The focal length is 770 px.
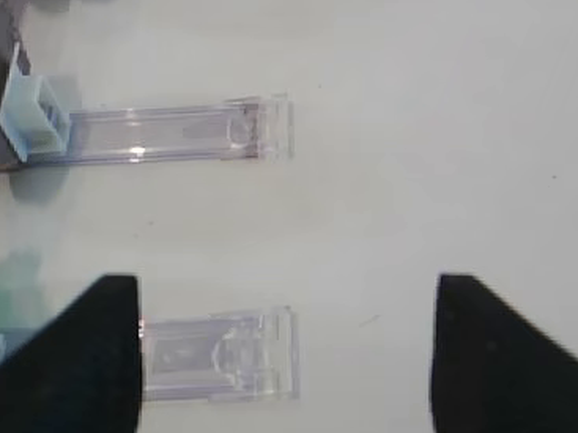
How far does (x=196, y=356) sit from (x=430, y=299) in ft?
0.349

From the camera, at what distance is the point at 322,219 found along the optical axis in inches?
14.69

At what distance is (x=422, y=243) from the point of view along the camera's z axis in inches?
14.27

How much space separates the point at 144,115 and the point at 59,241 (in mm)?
85

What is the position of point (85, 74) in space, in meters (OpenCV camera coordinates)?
(-0.117, -0.081, 0.438)

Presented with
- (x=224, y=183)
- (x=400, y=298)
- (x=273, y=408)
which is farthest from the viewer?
(x=224, y=183)

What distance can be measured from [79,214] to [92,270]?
0.111 feet

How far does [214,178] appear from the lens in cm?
39.1

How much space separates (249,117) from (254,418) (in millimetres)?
163

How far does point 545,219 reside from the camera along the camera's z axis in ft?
1.197

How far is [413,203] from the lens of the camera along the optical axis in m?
0.375

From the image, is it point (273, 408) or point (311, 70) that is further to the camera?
point (311, 70)

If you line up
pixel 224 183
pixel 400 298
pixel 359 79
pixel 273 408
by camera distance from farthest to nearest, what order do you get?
pixel 359 79 > pixel 224 183 > pixel 400 298 > pixel 273 408

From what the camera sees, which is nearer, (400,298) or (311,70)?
(400,298)

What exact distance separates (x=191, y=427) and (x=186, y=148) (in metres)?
0.146

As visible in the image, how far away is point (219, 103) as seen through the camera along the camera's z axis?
418 millimetres

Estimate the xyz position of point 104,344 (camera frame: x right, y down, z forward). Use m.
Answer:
(-0.024, 0.016, 0.100)

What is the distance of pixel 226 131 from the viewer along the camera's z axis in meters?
0.407

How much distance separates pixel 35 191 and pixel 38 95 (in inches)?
1.99

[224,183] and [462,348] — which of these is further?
[224,183]

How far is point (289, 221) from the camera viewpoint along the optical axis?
0.374 metres

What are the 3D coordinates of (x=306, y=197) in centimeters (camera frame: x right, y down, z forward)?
(0.9, -0.9, 38.1)

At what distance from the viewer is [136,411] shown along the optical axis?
118mm
